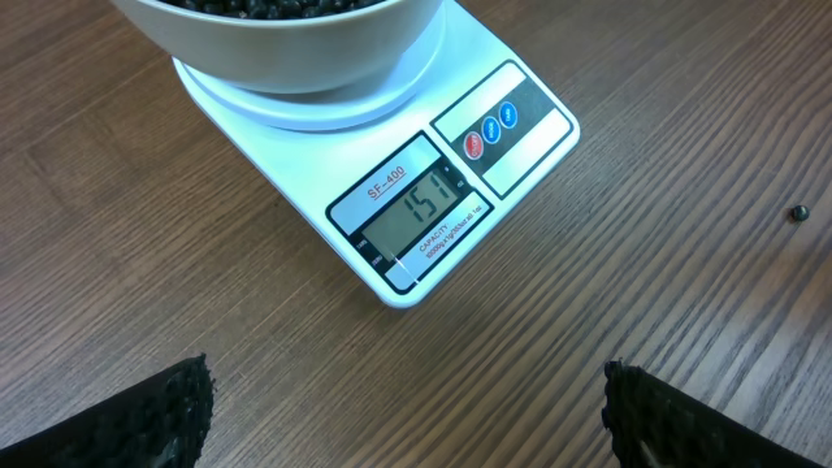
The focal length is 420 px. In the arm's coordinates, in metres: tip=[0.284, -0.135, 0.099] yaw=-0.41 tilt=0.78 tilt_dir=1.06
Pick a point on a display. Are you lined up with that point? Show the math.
Display: pixel (425, 200)
Going straight down, the gripper lands at: (392, 378)
Error right in the picture ≈ 0.013 m
Error up in the picture ≈ 0.084 m
Picture right, in the arm's axes = (cos(yaw), sin(yaw)) = (cos(-0.41), sin(-0.41)) = (0.917, -0.399)
Picture up, in the arm's axes = (-sin(yaw), cos(yaw)) = (0.399, 0.917)
Move = error right × picture right + error up × picture up = 0.013 × (0.917, -0.399) + 0.084 × (0.399, 0.917) = (0.045, 0.072) m
Target = tip + move = (0.284, -0.135) + (0.045, 0.072) = (0.329, -0.063) m
Distance to move = √(0.045² + 0.072²) = 0.085 m
Lined up (within 0.02 m)? 0.085 ≥ 0.02, so no
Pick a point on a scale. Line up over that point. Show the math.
Scale: pixel (406, 155)
Going straight down, the gripper lands at: (392, 378)
Error right in the picture ≈ 0.003 m
Error up in the picture ≈ 0.108 m
Picture right, in the arm's axes = (cos(yaw), sin(yaw)) = (cos(-0.41), sin(-0.41)) = (0.917, -0.399)
Picture up, in the arm's axes = (-sin(yaw), cos(yaw)) = (0.399, 0.917)
Move = error right × picture right + error up × picture up = 0.003 × (0.917, -0.399) + 0.108 × (0.399, 0.917) = (0.046, 0.098) m
Target = tip + move = (0.284, -0.135) + (0.046, 0.098) = (0.330, -0.037) m
Distance to move = √(0.046² + 0.098²) = 0.108 m
Already lined up (within 0.02 m)? 0.108 ≥ 0.02, so no
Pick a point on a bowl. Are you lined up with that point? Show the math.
Bowl: pixel (276, 56)
Going straight down, the gripper lands at: (392, 378)
Error right in the picture ≈ -0.047 m
Error up in the picture ≈ 0.106 m
Picture right, in the arm's axes = (cos(yaw), sin(yaw)) = (cos(-0.41), sin(-0.41)) = (0.917, -0.399)
Picture up, in the arm's axes = (-sin(yaw), cos(yaw)) = (0.399, 0.917)
Move = error right × picture right + error up × picture up = -0.047 × (0.917, -0.399) + 0.106 × (0.399, 0.917) = (-0.001, 0.116) m
Target = tip + move = (0.284, -0.135) + (-0.001, 0.116) = (0.283, -0.019) m
Distance to move = √((-0.001)² + 0.116²) = 0.116 m
Lined up (within 0.02 m)? 0.116 ≥ 0.02, so no
